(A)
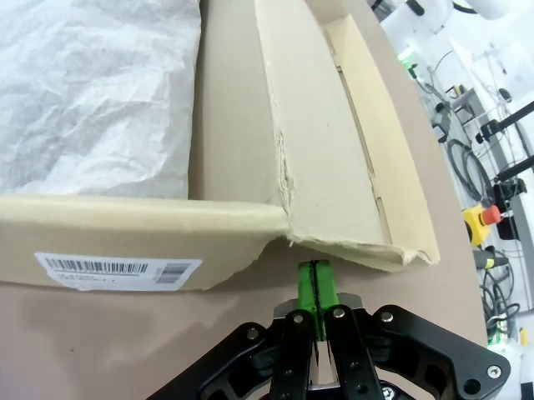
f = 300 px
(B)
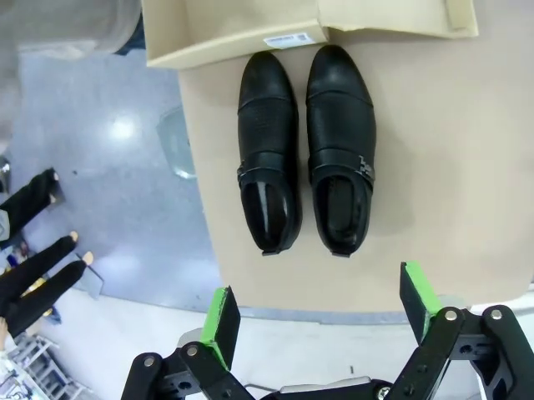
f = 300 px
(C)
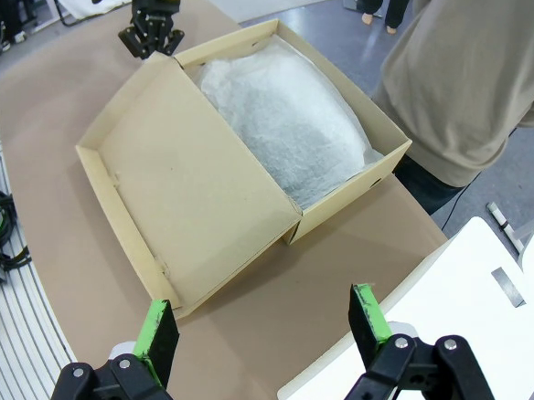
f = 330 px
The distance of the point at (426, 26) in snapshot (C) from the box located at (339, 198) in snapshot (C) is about 36.6 cm.
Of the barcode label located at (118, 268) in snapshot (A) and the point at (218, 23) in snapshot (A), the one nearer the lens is the barcode label located at (118, 268) in snapshot (A).
